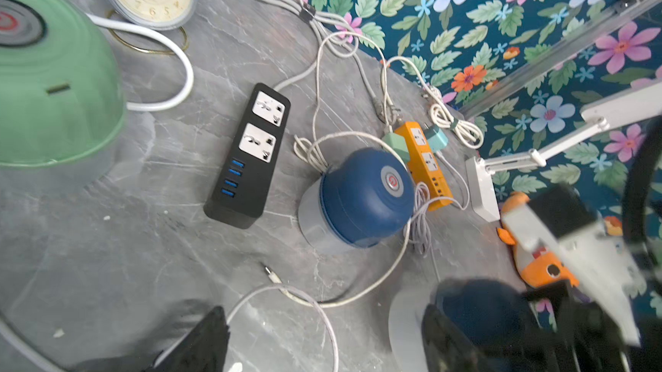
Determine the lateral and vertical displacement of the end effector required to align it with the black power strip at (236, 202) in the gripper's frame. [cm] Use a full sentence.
In the end effector's frame, pointing the fingers straight at the black power strip at (236, 202) calls for a shift of 8.4 centimetres to the left and 3.9 centimetres down.
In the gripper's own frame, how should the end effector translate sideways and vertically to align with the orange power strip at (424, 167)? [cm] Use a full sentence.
Aligning the claw with the orange power strip at (424, 167) in gripper coordinates takes 16.8 centimetres to the right and 10.9 centimetres down.
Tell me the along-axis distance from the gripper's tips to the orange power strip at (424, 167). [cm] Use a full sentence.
Along where the gripper points, the separation between its tips and the orange power strip at (424, 167) is 34.8 centimetres.
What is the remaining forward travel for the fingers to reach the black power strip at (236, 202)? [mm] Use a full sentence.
The along-axis distance from the fingertips to the black power strip at (236, 202) works out to 133 millimetres.
